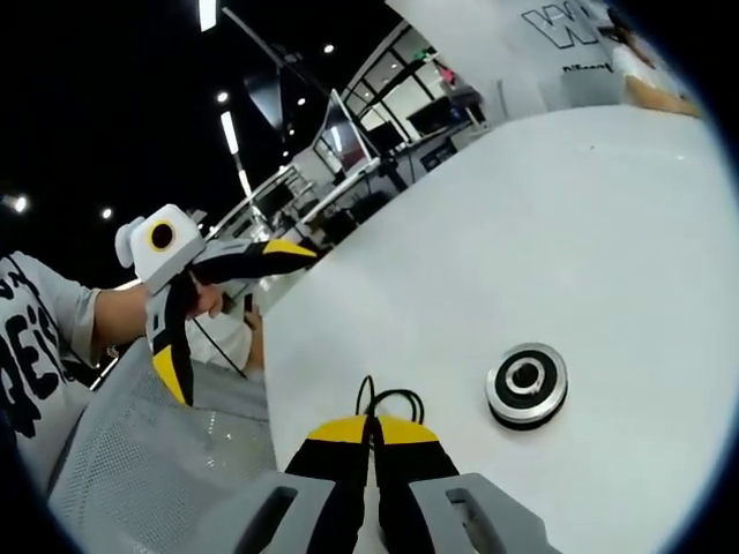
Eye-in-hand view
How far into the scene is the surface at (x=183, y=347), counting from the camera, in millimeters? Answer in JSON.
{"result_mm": 133}
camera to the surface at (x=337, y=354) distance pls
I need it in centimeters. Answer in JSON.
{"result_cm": 23.2}
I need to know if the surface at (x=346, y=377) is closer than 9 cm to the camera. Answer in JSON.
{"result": false}
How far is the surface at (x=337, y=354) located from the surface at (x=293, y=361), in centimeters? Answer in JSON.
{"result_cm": 7.8}
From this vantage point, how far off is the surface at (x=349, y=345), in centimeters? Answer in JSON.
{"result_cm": 23.2}
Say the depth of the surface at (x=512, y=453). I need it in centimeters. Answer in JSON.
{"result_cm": 8.3}
